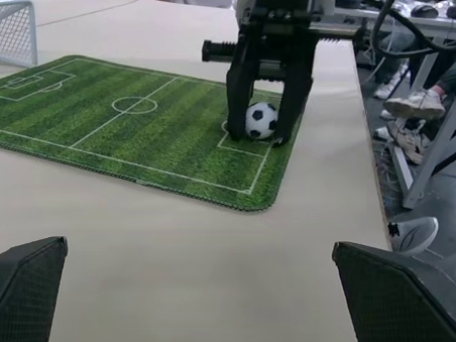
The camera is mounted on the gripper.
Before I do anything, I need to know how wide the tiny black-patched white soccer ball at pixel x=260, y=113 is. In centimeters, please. 2 centimeters
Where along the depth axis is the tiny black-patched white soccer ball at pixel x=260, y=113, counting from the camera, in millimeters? 246 millimeters
